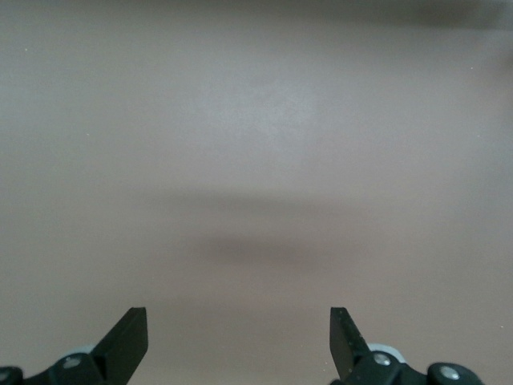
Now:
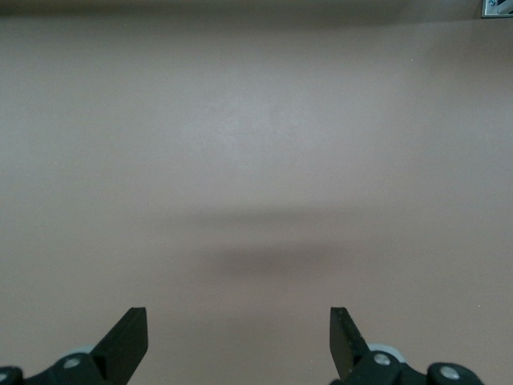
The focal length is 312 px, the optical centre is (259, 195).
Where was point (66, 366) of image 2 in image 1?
on the gripper
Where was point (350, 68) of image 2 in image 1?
[407, 69]
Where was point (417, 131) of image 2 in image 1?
[466, 143]
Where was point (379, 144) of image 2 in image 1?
[425, 152]
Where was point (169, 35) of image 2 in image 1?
[222, 12]
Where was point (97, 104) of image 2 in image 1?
[137, 77]
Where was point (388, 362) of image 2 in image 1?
on the gripper
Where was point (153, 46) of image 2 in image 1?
[203, 21]
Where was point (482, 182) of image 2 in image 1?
out of view
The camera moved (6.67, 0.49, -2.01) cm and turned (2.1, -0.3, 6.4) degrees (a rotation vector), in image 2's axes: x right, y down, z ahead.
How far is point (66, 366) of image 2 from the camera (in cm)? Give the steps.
Same point in image 1: it moves with the camera, so can't triangulate
Depth ≈ 10.2 cm
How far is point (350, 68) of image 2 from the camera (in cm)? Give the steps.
Same point in image 1: (407, 69)
Lens distortion: small
Without the rotation = (407, 69) rotated by (-2.1, 0.3, -6.4) degrees = (393, 66)
Disparity in x = 393 - 350 = 43 px
Pixels from centre = 393 - 259 = 134 px
Depth = (focal length * move right - pixels from centre * move ahead) / disparity = (312 * 6.67 - 134 * (-2.01)) / 43 = (2081.04 - (-269.34)) / 43 = 2350.38 / 43 = 54.7 cm
